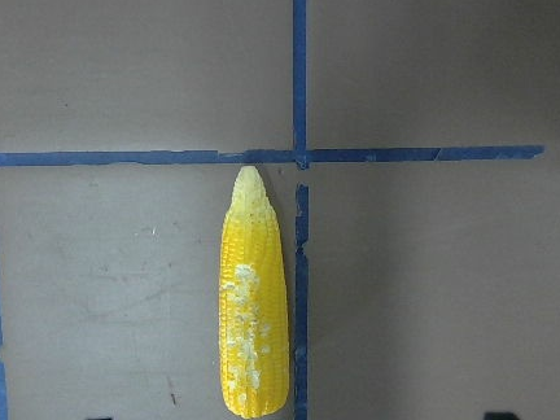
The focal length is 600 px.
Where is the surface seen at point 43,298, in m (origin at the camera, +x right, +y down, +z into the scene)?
(-0.168, 0.063, 0.418)

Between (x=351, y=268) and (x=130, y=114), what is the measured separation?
7.43 inches

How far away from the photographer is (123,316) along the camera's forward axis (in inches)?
16.70

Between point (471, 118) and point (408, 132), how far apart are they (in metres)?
0.044

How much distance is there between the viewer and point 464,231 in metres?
0.434

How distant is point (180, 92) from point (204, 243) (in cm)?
10.4

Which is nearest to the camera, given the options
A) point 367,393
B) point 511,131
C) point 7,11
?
point 7,11

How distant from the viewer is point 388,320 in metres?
0.442

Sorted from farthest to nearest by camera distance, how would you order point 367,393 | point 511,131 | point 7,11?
1. point 367,393
2. point 511,131
3. point 7,11

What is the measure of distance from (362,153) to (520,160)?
0.363 feet

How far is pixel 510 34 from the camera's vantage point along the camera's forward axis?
1.360 ft

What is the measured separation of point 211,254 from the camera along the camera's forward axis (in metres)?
0.420

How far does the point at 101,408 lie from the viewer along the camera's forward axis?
436mm

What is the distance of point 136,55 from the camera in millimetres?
399

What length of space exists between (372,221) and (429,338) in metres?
0.100

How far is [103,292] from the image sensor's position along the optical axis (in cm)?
42.0

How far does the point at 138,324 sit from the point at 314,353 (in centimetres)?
13.0

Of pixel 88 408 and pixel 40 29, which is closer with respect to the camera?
pixel 40 29

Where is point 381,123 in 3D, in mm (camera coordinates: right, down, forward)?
(69, -59, 416)

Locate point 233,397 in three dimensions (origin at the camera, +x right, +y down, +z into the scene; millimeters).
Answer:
(-32, 132, 420)

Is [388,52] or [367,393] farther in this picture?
[367,393]

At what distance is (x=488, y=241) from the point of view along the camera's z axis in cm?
43.6

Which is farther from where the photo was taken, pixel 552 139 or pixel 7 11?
pixel 552 139
